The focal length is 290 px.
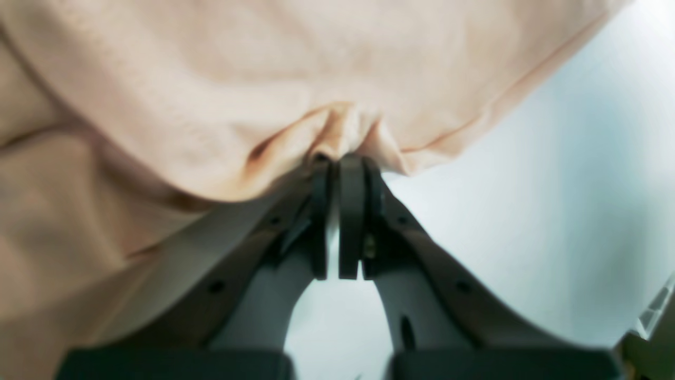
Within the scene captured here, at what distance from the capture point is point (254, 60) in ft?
0.357

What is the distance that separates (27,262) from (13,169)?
0.029 metres

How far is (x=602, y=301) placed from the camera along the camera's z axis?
0.187 m

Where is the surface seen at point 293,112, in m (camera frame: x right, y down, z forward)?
(-0.020, -0.033, 0.115)

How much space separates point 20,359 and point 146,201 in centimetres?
6.6

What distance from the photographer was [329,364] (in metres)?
0.125

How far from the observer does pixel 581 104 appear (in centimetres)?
16.3

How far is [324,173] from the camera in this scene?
9.8 cm

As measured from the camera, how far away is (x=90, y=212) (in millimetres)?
91

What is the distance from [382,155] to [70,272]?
0.388ft

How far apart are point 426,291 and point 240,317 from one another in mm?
40

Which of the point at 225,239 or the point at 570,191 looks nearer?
the point at 225,239

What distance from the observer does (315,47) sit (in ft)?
0.376

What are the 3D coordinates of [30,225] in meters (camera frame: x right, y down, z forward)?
(-0.095, 0.010, 0.085)

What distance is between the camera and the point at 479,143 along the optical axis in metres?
0.147

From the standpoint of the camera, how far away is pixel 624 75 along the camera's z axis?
0.559ft

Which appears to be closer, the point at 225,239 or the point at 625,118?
the point at 225,239

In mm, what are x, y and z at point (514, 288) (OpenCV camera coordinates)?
(97, 54, 162)

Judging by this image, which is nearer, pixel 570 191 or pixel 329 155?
pixel 329 155

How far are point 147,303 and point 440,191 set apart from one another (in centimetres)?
13.1

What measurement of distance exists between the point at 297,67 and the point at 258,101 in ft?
0.069
